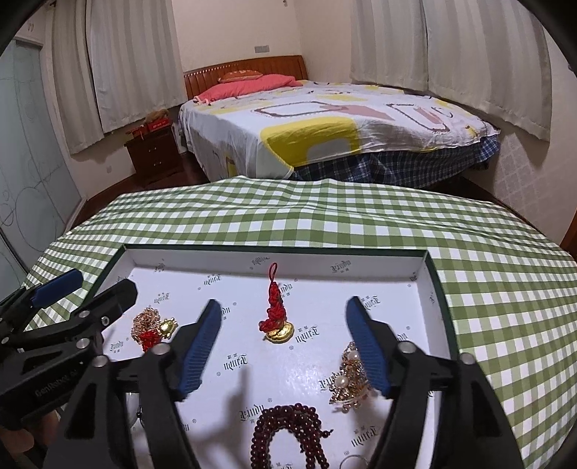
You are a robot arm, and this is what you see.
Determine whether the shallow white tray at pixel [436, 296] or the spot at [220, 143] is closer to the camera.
shallow white tray at pixel [436, 296]
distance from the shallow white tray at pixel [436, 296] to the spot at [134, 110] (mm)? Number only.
2486
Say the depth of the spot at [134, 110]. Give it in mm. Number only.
1584
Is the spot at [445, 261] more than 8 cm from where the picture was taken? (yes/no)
Yes
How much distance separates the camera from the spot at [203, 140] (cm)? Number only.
89
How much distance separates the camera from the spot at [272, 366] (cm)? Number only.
15
